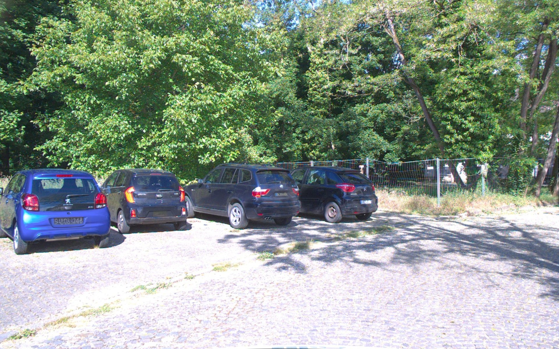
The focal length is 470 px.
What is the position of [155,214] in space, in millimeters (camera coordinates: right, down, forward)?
(-3026, 967, 11104)

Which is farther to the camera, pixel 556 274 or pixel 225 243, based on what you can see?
pixel 225 243

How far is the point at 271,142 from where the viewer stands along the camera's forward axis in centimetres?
4089

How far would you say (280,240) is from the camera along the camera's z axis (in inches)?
429

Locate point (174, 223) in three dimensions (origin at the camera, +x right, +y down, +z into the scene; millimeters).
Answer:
(-2725, 1231, 11653)

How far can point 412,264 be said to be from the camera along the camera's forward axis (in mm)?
7973

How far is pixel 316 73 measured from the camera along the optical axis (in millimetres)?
38539

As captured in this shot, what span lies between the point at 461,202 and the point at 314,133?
17620 millimetres

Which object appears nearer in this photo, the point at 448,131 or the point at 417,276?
the point at 417,276

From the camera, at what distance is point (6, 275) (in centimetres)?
686

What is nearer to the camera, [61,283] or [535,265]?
[61,283]

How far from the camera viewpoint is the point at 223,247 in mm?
9716

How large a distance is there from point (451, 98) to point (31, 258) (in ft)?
55.7

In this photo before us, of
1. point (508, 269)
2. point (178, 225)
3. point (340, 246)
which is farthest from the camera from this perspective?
point (178, 225)

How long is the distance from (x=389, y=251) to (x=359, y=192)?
5.05 m

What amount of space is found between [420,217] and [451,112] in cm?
571

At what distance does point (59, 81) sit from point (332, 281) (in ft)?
51.6

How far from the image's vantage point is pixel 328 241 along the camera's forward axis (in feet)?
35.9

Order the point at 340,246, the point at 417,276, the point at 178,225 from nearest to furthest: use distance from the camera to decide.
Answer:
the point at 417,276
the point at 340,246
the point at 178,225

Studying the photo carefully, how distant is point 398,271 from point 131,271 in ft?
13.9

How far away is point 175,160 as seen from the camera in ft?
66.8

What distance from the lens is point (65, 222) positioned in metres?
8.54

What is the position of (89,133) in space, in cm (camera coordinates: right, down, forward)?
(-859, -163, 2074)
